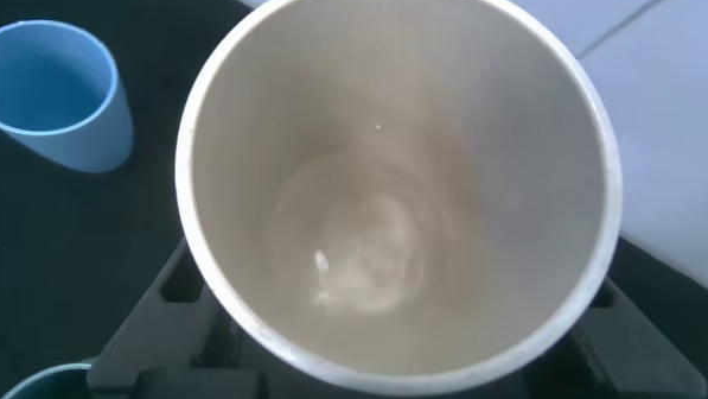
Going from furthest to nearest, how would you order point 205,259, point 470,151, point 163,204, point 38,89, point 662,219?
point 662,219 > point 163,204 > point 38,89 > point 470,151 > point 205,259

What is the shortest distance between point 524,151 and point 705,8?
0.281 metres

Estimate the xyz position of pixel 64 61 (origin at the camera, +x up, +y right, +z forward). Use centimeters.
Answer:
(9.7, -20.3, 26.3)

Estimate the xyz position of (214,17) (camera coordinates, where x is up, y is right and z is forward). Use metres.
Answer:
(0.192, -0.147, 0.401)

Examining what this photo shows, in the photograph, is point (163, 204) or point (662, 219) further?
point (662, 219)

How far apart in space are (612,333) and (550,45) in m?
0.057

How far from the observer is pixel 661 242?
457 mm

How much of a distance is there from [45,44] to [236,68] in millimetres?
254

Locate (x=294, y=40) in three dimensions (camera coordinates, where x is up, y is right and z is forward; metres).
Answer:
(0.036, -0.014, 0.088)

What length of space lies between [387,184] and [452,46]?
0.059 meters

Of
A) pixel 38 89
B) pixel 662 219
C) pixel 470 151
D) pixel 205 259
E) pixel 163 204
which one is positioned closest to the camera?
pixel 205 259

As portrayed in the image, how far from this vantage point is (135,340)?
0.067 meters

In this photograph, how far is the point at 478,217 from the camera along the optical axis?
115 millimetres

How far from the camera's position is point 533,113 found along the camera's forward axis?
0.292ft

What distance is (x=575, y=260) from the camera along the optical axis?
7.1cm

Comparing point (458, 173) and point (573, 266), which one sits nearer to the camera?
point (573, 266)

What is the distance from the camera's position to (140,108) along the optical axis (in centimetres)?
34.5

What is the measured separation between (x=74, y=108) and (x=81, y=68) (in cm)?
4.9

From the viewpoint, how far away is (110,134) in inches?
10.51

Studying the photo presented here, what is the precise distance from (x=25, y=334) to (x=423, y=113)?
32.3cm

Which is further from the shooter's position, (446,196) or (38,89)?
(38,89)

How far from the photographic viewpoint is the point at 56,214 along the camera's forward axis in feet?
0.976

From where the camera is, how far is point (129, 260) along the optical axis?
1.002 feet
